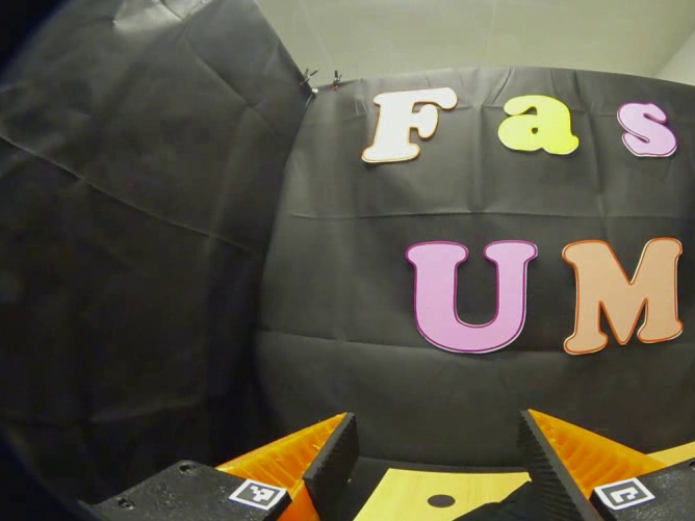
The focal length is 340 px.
Depth estimate for the spot at pixel <561, 118>, please. Approximately 26.6 inches
what depth is the spot at pixel <340, 314> at Approximately 31.8 inches
closest to cam between the spot at pixel <363, 136> and the spot at pixel <626, 396>? The spot at pixel <626, 396>
How far into the scene is the spot at pixel <442, 489>, counting from the camera? Approximately 19.6 inches
Is the spot at pixel <224, 202> out past 18 inches from the camera? Yes
What is the distance between the camera and the spot at pixel <466, 348>? Approximately 26.2 inches
